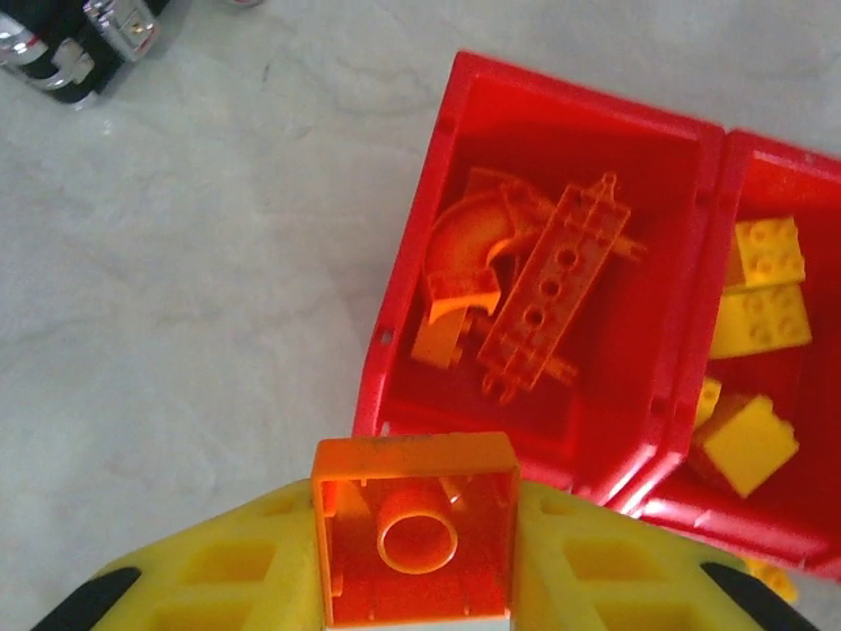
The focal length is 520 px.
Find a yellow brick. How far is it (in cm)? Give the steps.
Pixel: (745, 441)
Endpoints: (715, 465), (774, 414)
Span in the image = √((774 − 715)² + (465 − 414)²) = 78 px
Actual span ≈ 3.9 cm
Depth = focal length × actual span ÷ span in the image = 520 × 3.9 ÷ 78 = 26.0 cm
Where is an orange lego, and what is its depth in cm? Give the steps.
Pixel: (582, 233)
Endpoints: (507, 398), (614, 201)
Span in the image = √((614 − 507)² + (398 − 201)²) = 224 px
Actual span ≈ 10.7 cm
Depth = focal length × actual span ÷ span in the image = 520 × 10.7 ÷ 224 = 24.8 cm
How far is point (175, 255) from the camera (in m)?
0.28
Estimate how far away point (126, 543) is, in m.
0.26
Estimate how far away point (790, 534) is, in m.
0.23
